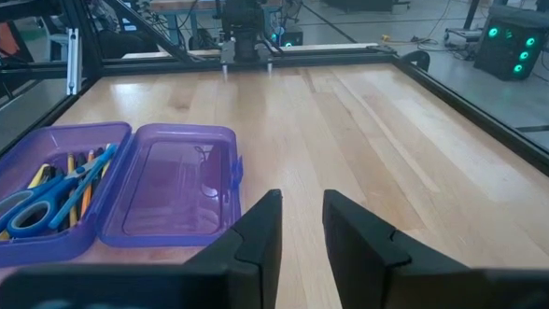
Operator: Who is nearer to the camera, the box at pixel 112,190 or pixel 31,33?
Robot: The box at pixel 112,190.
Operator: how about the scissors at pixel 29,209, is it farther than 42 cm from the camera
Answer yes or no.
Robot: No.
